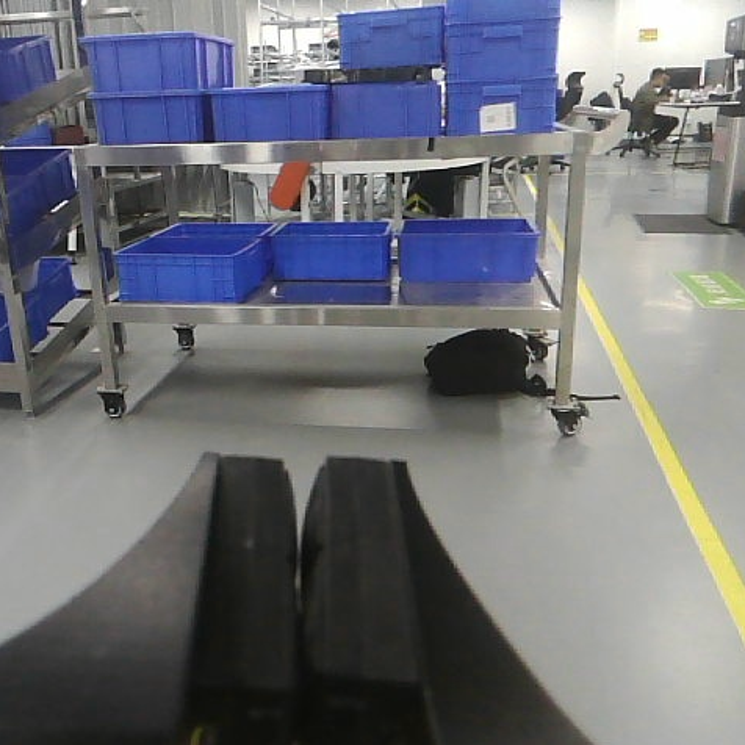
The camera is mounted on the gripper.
The actual length of the blue crate at 368,110 is close to 0.30 meters.
The blue crate at 368,110 is roughly 0.14 meters across.
